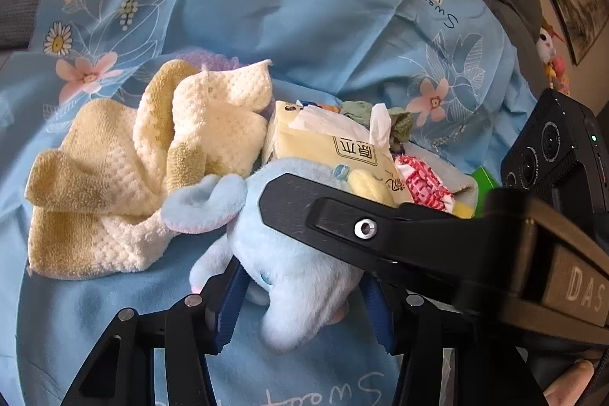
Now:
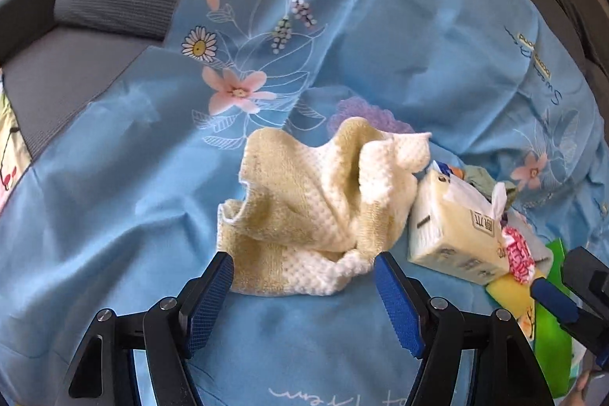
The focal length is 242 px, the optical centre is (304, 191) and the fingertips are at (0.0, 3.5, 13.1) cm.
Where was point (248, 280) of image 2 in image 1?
[57, 261]
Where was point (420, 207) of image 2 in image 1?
[267, 147]
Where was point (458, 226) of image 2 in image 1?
[311, 154]
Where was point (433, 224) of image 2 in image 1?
[275, 159]
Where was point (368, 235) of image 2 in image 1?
[173, 186]
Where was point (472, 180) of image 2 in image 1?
[348, 112]
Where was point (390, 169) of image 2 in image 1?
[204, 104]
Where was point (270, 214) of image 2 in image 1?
[55, 178]
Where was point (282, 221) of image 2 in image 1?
[65, 182]
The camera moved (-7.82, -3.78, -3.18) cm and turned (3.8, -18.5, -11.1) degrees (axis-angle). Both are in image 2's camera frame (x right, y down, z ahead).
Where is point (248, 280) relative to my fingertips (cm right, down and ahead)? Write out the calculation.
Same point in image 1: (57, 261)
Lens distortion: too large to triangulate
Depth ≈ 15.1 cm
Right of the camera ≈ -3.8 cm
Down from the camera ≈ 5.9 cm
Offset = (right, down, depth) − fingertips = (-3.8, 5.9, 15.1) − (0.0, 3.5, 13.1) = (-3.8, 2.4, 2.0) cm
If I closed now, would that point be between the fingertips? no
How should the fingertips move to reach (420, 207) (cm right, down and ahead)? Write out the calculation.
Same point in image 1: (267, 147)
Lens distortion: too large to triangulate
Depth ≈ 22.2 cm
Right of the camera ≈ 11.6 cm
Down from the camera ≈ 1.7 cm
Offset = (right, down, depth) − fingertips = (11.6, 1.7, 22.2) − (0.0, 3.5, 13.1) = (11.6, -1.8, 9.1) cm
If I closed now, would that point be between the fingertips? no
